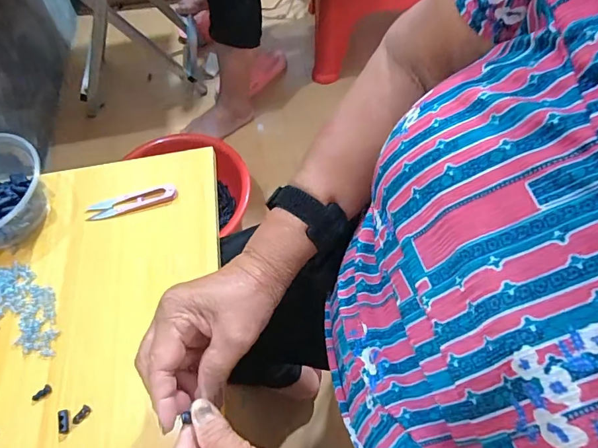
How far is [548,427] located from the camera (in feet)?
0.545

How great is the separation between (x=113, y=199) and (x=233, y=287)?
23.5 cm

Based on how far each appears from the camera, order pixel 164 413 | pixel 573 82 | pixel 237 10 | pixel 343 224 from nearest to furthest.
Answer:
pixel 573 82
pixel 164 413
pixel 343 224
pixel 237 10

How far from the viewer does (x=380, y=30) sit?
3.720ft

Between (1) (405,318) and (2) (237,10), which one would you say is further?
(2) (237,10)

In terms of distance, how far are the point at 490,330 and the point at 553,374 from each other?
0.090 feet

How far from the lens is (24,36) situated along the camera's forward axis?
1.082m

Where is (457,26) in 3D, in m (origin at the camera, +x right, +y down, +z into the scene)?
(0.095, -0.119, 0.258)

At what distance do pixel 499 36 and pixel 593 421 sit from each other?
19.4cm

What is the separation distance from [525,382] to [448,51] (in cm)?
20.0

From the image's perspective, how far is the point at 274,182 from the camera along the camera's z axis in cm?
114.9

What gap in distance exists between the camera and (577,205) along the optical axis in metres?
0.170

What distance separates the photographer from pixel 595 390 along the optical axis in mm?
160

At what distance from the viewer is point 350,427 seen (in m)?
0.330

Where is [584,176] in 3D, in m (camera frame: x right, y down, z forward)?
(0.110, -0.018, 0.167)

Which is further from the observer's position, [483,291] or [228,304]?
[228,304]

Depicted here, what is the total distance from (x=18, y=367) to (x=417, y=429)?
1.180 feet

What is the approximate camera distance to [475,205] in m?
0.198

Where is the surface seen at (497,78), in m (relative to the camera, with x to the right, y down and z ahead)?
(0.097, -0.072, 0.213)

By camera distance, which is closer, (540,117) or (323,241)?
(540,117)

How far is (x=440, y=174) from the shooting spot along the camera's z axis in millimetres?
214

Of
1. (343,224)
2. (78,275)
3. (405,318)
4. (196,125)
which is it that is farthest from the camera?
(196,125)

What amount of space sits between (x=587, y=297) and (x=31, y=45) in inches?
52.77
